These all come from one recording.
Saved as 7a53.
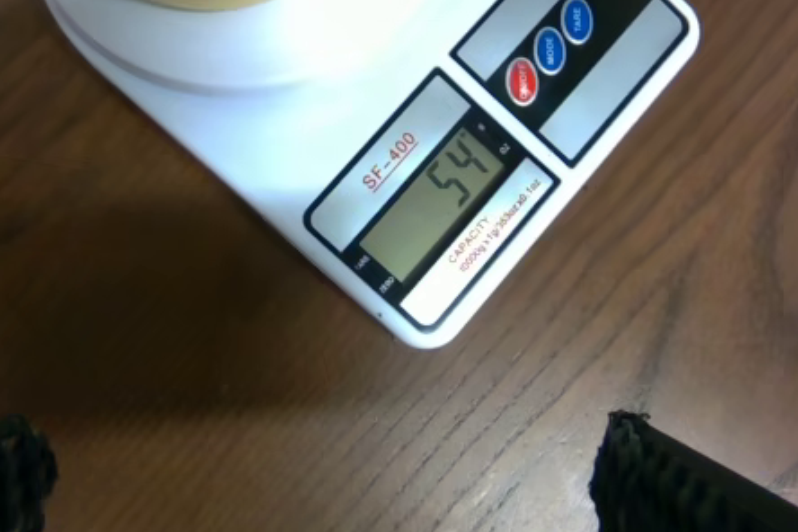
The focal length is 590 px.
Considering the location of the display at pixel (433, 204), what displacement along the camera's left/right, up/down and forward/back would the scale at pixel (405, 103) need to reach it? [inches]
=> Right 0.3 in, down 1.3 in and back 0.1 in.
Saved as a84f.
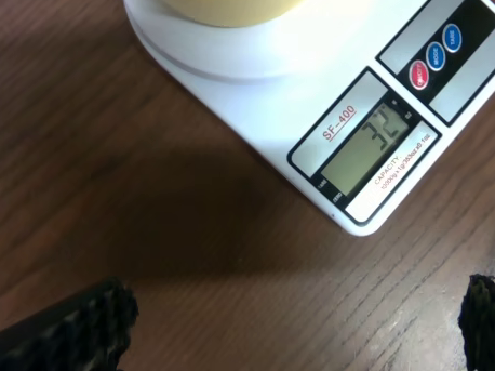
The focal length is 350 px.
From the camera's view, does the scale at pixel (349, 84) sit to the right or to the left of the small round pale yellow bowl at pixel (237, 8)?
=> Right.
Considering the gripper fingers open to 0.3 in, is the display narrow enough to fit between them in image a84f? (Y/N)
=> N.
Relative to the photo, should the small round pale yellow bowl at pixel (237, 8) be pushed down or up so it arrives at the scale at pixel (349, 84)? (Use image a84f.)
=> Down.
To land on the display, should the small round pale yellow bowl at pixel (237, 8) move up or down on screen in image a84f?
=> Down.
